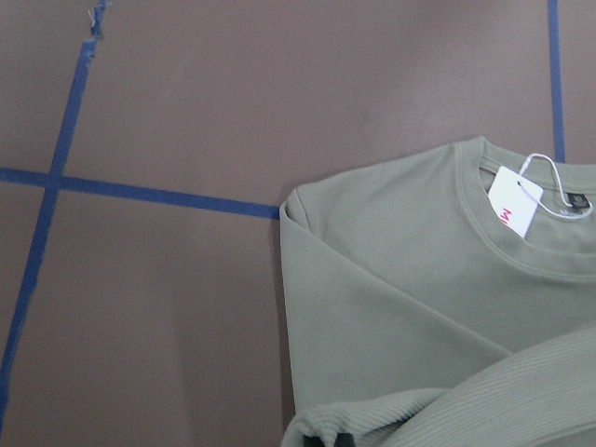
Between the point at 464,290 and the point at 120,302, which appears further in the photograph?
the point at 464,290

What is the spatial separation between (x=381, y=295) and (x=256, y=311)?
9.3 centimetres

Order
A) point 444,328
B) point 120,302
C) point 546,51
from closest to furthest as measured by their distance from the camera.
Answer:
1. point 120,302
2. point 444,328
3. point 546,51

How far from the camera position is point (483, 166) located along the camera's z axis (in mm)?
356

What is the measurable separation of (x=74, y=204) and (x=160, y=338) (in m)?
0.114

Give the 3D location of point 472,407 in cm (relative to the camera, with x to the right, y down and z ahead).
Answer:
(8.4, 8.7, 20.8)

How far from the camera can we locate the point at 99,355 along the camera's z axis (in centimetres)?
29.1

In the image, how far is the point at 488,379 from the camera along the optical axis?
0.714 ft

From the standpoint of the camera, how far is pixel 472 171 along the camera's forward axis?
0.351m

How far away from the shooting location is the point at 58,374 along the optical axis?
285mm

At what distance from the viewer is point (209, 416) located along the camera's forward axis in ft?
0.956

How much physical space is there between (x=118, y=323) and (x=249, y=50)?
232 millimetres

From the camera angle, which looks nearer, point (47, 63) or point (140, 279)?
point (140, 279)

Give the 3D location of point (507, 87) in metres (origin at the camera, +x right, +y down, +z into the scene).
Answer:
(0.183, -0.122, 0.378)

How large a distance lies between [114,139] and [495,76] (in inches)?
12.67

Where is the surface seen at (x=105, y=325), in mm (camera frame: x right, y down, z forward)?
(-132, 68, 296)

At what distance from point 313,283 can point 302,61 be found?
0.597 ft

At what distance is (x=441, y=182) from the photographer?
0.344m

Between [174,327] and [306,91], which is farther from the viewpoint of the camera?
[306,91]

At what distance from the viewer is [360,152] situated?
0.347m

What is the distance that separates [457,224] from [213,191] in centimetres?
19.1

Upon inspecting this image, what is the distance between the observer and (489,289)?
33.5 centimetres

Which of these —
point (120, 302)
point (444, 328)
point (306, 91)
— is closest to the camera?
point (120, 302)
